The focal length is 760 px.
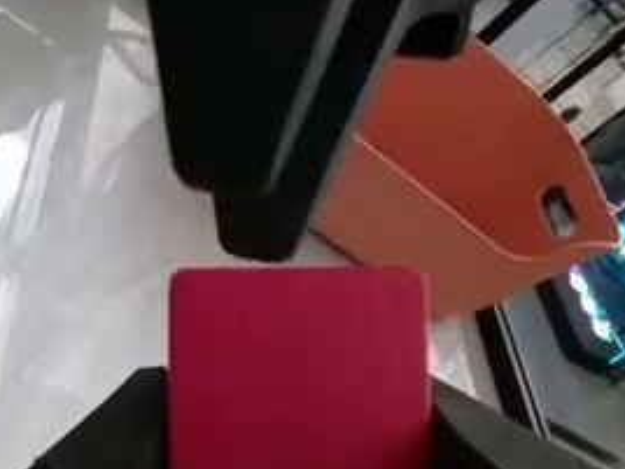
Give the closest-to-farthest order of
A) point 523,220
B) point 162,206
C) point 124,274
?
1. point 124,274
2. point 162,206
3. point 523,220

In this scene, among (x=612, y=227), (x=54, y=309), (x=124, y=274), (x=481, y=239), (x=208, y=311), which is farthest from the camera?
(x=612, y=227)

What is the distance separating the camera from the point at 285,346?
90 mm

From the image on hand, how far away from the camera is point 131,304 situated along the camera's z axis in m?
0.346

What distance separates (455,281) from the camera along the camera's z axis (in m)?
0.514

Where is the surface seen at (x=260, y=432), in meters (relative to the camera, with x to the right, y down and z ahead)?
(-0.006, 0.023, 0.088)

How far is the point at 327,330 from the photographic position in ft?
0.299

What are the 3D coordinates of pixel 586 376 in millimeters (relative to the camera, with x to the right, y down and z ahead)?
(1029, 552, 3090)

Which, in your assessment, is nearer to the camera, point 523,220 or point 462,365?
point 462,365

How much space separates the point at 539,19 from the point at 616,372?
138.6 cm

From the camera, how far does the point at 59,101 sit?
1.338 ft

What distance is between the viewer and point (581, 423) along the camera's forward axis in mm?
2785

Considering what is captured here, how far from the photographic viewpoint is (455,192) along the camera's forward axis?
2.155 ft

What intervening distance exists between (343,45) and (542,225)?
0.476 m

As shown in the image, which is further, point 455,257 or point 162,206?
point 455,257

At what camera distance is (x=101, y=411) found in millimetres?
86

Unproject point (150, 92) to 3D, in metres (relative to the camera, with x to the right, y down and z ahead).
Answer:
(-0.105, -0.091, 0.482)

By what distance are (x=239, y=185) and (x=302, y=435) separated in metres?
0.030

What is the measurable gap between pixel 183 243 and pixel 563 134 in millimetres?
346

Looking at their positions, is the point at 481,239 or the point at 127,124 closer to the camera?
the point at 127,124

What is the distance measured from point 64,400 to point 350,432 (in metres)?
0.222

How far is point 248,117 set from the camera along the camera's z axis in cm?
9.1

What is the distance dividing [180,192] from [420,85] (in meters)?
0.261
